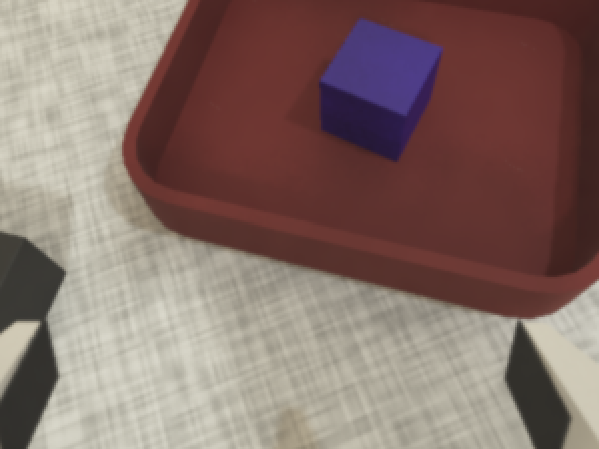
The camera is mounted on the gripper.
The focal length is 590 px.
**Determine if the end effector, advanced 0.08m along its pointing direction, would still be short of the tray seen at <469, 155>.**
Yes.

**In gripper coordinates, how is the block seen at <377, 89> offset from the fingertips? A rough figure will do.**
0.04m to the right; 0.00m up; 0.13m forward.

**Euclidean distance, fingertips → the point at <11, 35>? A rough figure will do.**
0.27m.

